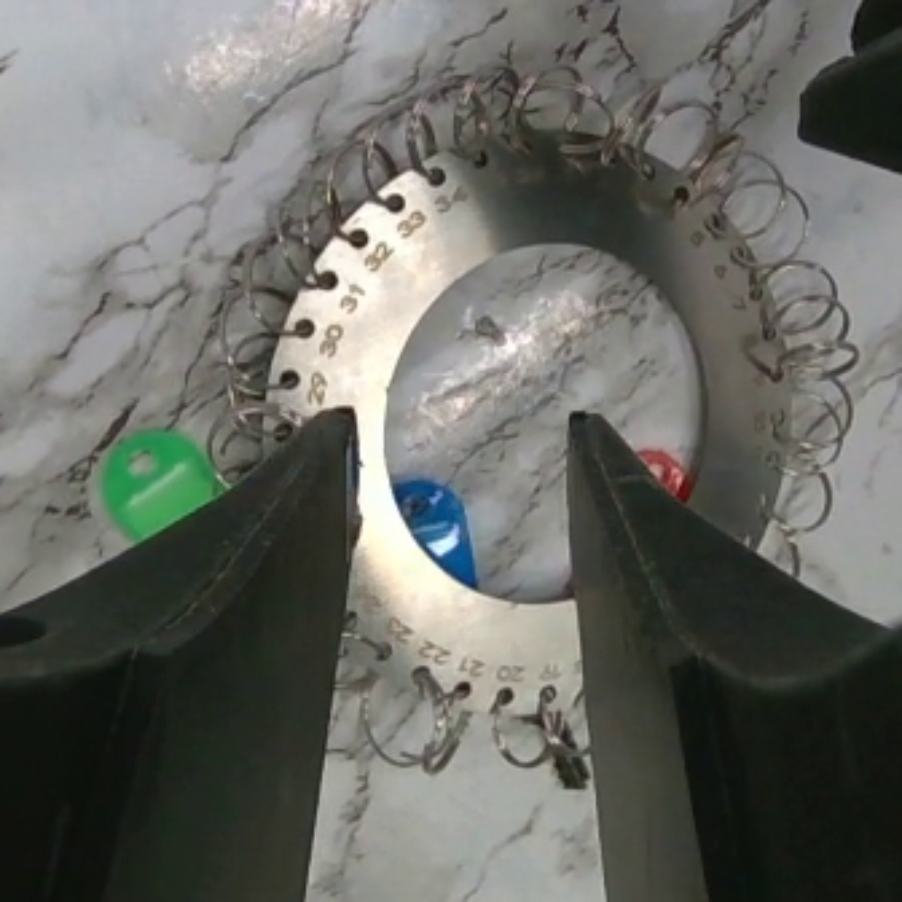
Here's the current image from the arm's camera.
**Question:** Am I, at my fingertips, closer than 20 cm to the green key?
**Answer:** Yes

